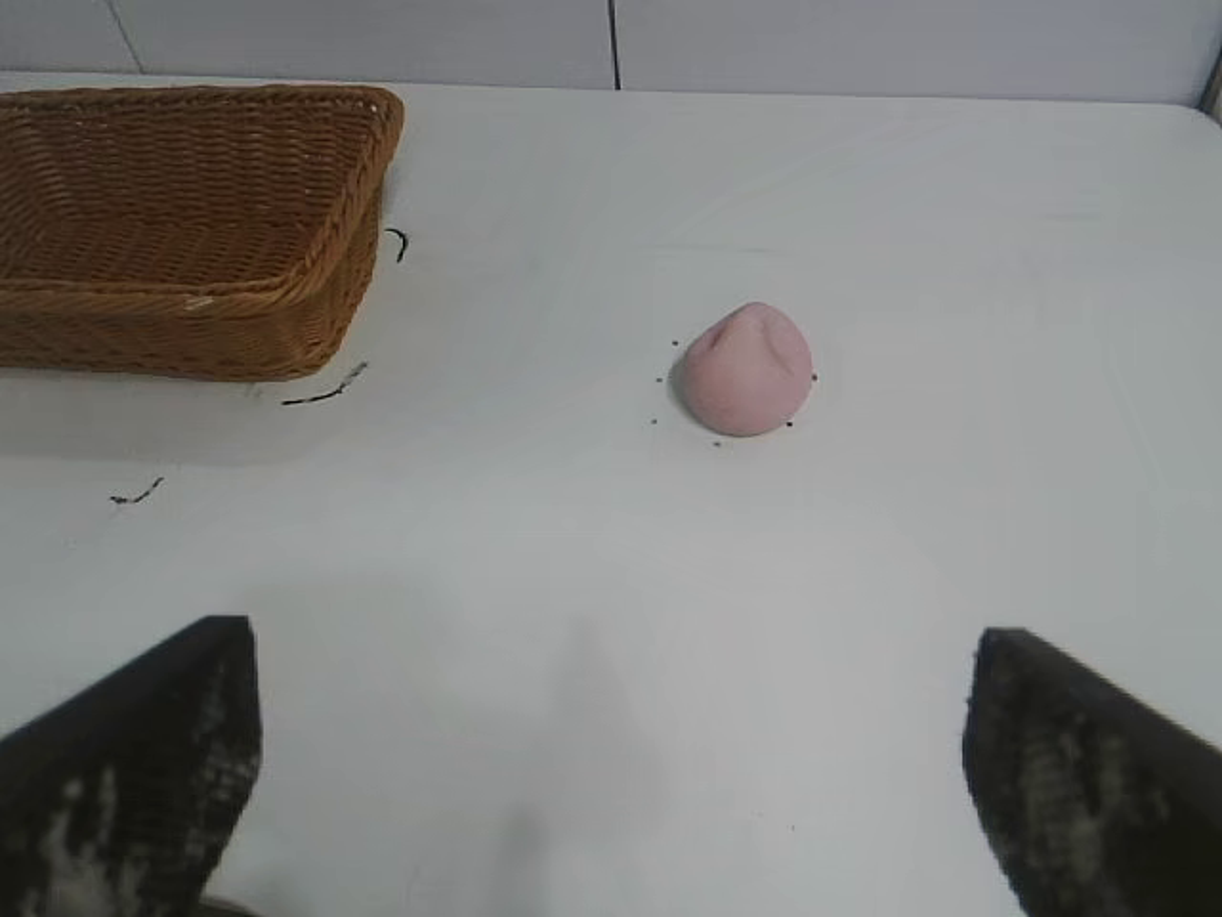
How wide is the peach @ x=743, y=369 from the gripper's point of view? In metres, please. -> Somewhere near 0.066 metres.
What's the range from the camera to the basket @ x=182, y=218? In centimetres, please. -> Looks like 61.3 centimetres.
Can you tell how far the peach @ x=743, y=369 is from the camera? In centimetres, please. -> I'd say 45.4 centimetres.
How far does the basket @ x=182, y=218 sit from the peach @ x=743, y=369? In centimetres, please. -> That's roughly 38.0 centimetres.
